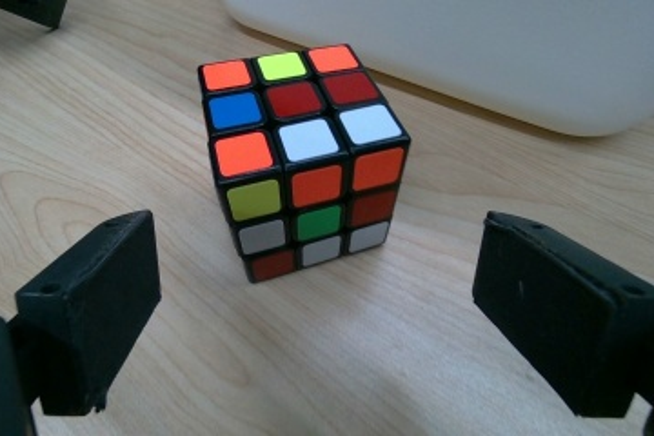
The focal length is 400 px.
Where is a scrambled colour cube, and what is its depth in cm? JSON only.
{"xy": [304, 158], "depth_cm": 10.7}
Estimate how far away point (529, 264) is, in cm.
7.8
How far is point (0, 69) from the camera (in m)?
0.241
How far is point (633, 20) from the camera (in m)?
0.137
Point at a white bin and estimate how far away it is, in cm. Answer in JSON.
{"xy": [482, 55], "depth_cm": 17.2}
